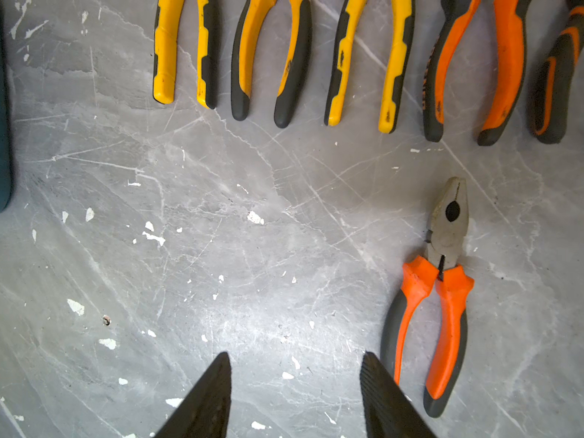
Q: How far are the fingers' ends from the yellow-handled pliers seen at (398,59)?
A: 0.184 m
Q: How far are the fingers' ends from the orange-handled pliers seen at (437,267)?
A: 0.130 m
